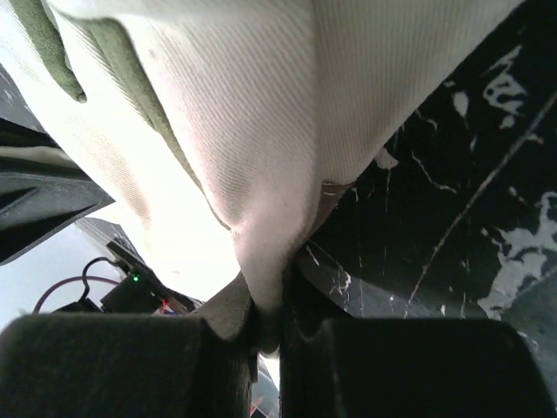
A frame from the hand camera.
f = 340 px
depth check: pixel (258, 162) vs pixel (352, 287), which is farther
pixel (352, 287)
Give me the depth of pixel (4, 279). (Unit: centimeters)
61.9 centimetres
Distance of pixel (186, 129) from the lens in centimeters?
7.3 centimetres
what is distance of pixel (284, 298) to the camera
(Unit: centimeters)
9.2 centimetres
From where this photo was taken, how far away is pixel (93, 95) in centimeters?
10.1 centimetres
